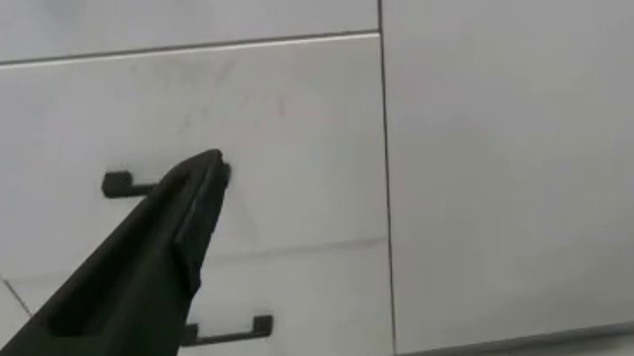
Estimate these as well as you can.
Of point x=558, y=353 and point x=38, y=175, the shallower in depth is point x=38, y=175.
Of point x=365, y=306 and point x=323, y=185, the shallower in depth is point x=323, y=185.
Of point x=484, y=116 and point x=493, y=325, the shallower in depth is point x=484, y=116.
From the lens, point x=526, y=19 is about 42 centimeters away.
The vector from point x=526, y=19 to point x=484, y=116 has a length of 9 centimeters.
